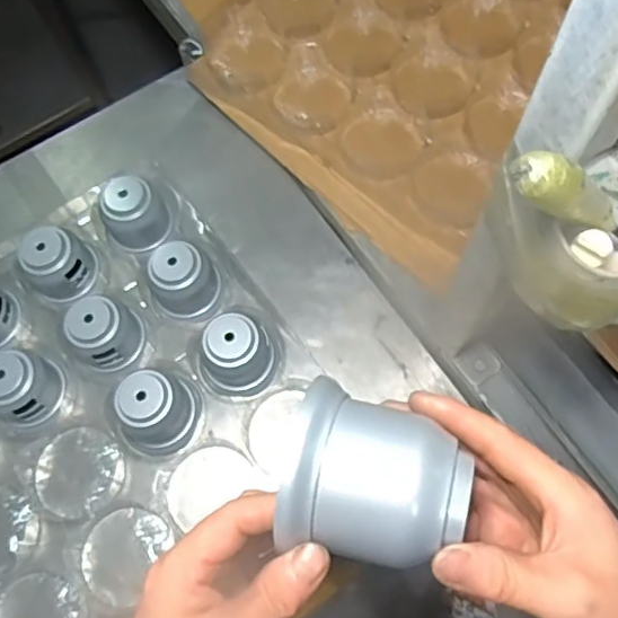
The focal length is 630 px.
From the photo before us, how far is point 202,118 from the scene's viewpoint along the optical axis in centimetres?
87.0

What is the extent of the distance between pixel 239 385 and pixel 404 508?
1.458 ft

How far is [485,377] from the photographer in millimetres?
691

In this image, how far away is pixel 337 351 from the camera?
2.465 feet

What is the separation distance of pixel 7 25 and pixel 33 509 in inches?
54.78

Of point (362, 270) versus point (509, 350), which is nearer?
point (509, 350)

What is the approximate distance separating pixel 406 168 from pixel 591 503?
54.5 cm

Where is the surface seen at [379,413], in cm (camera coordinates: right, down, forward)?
(3.4, 5.1, 31.0)

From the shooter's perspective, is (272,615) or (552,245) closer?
(272,615)

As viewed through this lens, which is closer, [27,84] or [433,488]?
[433,488]

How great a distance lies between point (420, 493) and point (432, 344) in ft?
1.469

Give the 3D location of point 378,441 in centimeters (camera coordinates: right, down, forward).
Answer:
(3.2, 6.2, 29.6)

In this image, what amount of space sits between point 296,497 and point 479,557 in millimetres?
86

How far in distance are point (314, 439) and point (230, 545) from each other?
6.0cm

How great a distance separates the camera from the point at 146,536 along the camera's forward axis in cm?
68.6

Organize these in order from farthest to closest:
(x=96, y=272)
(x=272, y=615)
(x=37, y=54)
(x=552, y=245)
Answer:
(x=37, y=54), (x=96, y=272), (x=552, y=245), (x=272, y=615)

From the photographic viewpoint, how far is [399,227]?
0.757m

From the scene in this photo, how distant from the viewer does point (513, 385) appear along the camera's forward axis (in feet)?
2.270

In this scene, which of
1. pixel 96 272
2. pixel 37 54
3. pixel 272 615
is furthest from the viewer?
pixel 37 54

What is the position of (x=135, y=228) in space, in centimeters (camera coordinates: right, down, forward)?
(-20.6, -9.6, 75.7)

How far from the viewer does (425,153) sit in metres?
0.773

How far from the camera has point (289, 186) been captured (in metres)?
0.825

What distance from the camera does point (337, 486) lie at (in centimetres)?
29.2
